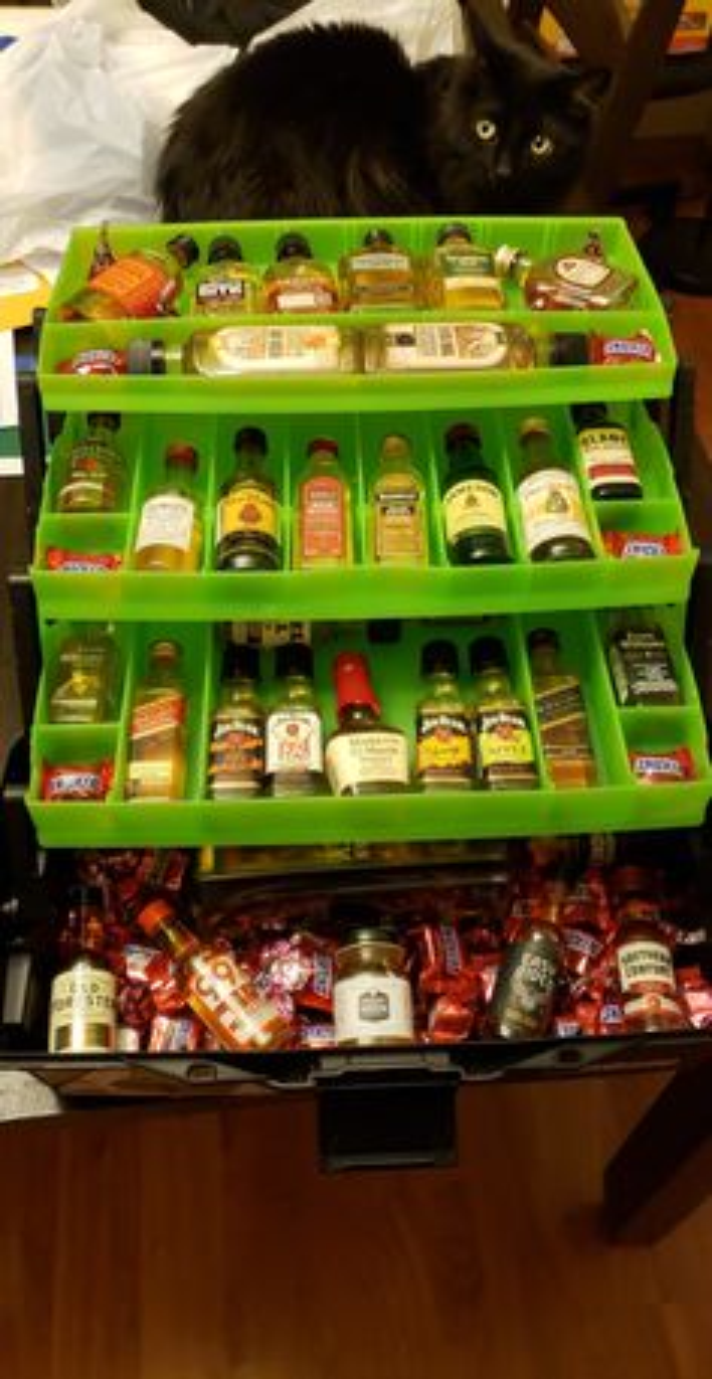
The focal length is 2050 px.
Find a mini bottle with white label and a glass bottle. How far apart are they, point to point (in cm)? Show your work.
Mini bottle with white label: pixel (294, 725), depth ≈ 123.2 cm
Glass bottle: pixel (82, 982), depth ≈ 121.6 cm
Gap across the image ≈ 19.7 cm
Depth gap = 123.2 − 121.6 = 1.6 cm
Straight-line distance = √(gap across the image² + depth gap²) = √(19.7² + 1.6²) = 19.8 cm
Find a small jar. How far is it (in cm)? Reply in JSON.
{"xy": [372, 991], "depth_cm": 120.3}
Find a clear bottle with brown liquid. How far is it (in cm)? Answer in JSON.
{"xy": [158, 728], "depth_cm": 122.8}
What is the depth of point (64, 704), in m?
1.241
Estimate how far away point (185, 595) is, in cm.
119.1
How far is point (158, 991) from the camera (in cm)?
124.7
